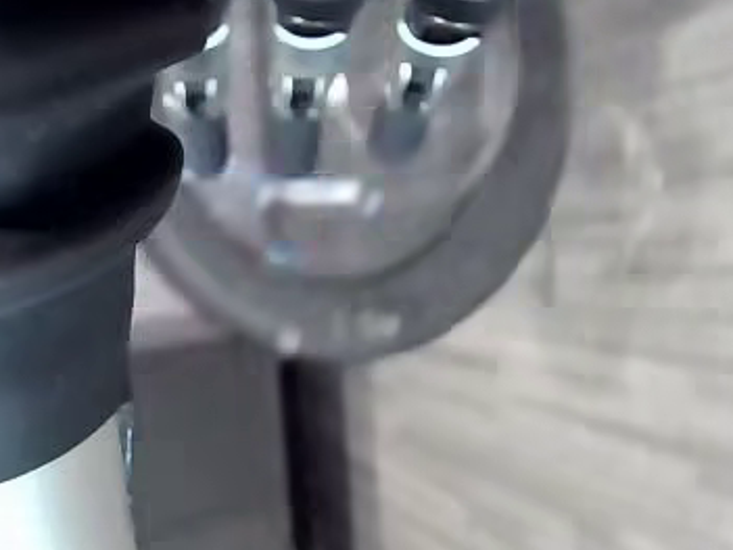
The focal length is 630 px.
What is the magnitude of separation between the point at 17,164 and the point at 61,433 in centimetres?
4.2

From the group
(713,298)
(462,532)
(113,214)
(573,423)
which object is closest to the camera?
(113,214)

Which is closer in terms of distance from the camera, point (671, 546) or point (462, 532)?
point (671, 546)

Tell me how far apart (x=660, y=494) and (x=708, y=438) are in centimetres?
11.1

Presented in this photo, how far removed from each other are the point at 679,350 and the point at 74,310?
79.2 cm

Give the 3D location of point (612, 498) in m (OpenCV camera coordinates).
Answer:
(0.317, 0.289, 0.892)

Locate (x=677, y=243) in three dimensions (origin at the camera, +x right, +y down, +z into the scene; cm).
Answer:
(33.8, -3.6, 73.8)

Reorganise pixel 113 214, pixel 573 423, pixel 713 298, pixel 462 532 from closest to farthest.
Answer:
pixel 113 214
pixel 713 298
pixel 573 423
pixel 462 532

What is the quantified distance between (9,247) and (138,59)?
0.076 feet

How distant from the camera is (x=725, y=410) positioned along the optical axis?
73.2 cm

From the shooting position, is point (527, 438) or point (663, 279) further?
point (527, 438)

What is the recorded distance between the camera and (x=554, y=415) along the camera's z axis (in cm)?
95.1

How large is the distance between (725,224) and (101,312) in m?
0.733

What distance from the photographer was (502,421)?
105.7 centimetres

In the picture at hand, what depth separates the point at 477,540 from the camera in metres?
1.182

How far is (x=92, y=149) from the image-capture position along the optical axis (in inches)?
2.55

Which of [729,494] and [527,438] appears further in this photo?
[527,438]

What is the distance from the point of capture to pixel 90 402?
0.283 feet

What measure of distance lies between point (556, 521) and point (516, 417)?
152mm

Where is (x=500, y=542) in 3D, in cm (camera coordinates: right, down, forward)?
(21.7, 44.3, 112.4)

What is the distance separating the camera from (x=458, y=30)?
0.111m

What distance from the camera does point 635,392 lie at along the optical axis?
826 millimetres

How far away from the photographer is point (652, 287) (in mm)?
776
